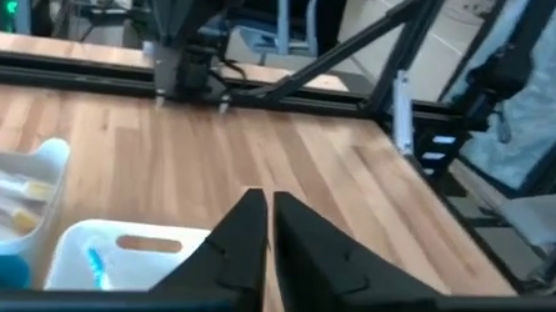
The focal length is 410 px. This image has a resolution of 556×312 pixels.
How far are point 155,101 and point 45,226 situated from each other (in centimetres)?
35.4

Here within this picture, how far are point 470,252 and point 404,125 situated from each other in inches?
10.32

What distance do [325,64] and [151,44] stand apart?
334 millimetres

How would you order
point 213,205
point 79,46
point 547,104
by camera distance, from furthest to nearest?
point 547,104, point 79,46, point 213,205

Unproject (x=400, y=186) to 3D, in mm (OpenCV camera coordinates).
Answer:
(188, 47, 654)

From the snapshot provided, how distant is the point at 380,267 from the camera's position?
0.068 metres

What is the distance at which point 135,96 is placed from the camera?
2.096 feet

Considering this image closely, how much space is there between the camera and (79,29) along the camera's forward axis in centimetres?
225.4

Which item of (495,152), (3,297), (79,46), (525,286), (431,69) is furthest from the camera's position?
(431,69)

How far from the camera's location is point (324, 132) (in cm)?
72.2

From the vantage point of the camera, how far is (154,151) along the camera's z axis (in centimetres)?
54.4

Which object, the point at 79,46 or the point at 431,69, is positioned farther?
the point at 431,69

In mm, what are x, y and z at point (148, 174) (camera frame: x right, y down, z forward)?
(-167, 23, 506)

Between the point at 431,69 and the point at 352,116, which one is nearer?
the point at 352,116

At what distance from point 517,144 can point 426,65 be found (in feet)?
4.815

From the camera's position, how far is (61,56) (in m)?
0.669

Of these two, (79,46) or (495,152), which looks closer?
(79,46)

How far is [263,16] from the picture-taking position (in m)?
1.998

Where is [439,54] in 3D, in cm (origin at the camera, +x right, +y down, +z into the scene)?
(153.1, -97.9, 402.3)

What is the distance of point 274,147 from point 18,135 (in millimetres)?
362

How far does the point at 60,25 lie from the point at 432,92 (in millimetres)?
2671

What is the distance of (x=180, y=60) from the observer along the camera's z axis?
0.653 meters

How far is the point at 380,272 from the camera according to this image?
0.066 metres
